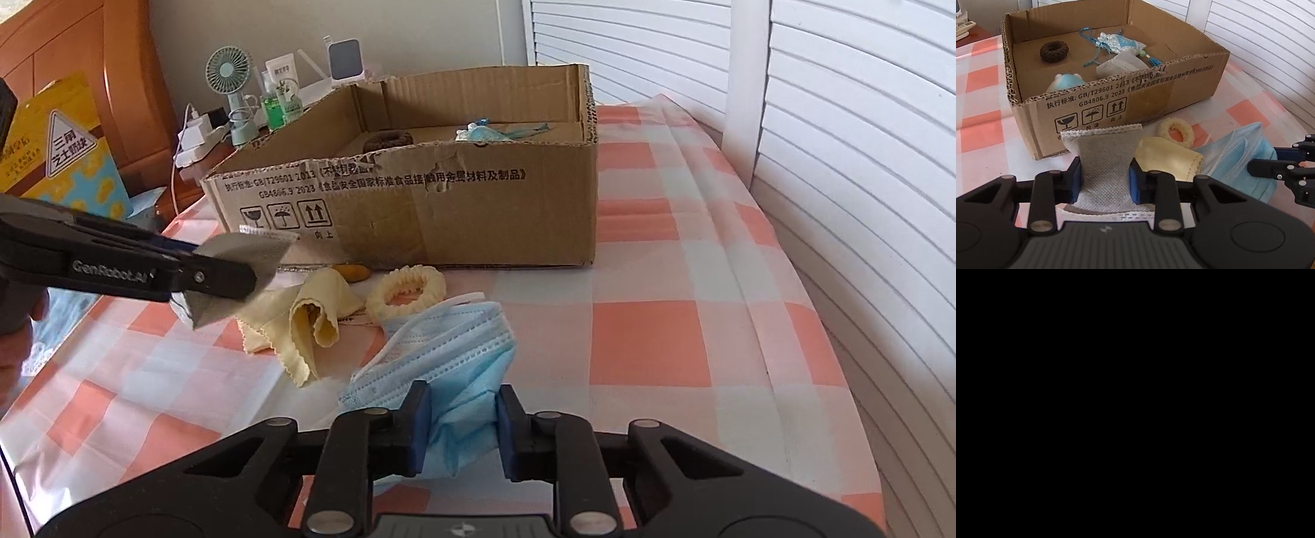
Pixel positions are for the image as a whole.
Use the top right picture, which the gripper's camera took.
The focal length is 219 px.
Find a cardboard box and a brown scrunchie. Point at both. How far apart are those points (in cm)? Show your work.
Cardboard box: at (1137, 101), depth ≈ 21.0 cm
Brown scrunchie: at (1054, 51), depth ≈ 29.8 cm
Difference in the image plane ≈ 12.9 cm
Depth difference = 29.8 - 21.0 = 8.8 cm
Distance = √(difference in the image plane² + depth difference²) = √(12.9² + 8.8²) = 15.6 cm
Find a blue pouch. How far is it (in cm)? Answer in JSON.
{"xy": [1120, 44], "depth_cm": 30.7}
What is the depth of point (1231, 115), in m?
0.264
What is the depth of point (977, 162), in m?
0.197
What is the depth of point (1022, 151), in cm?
21.4
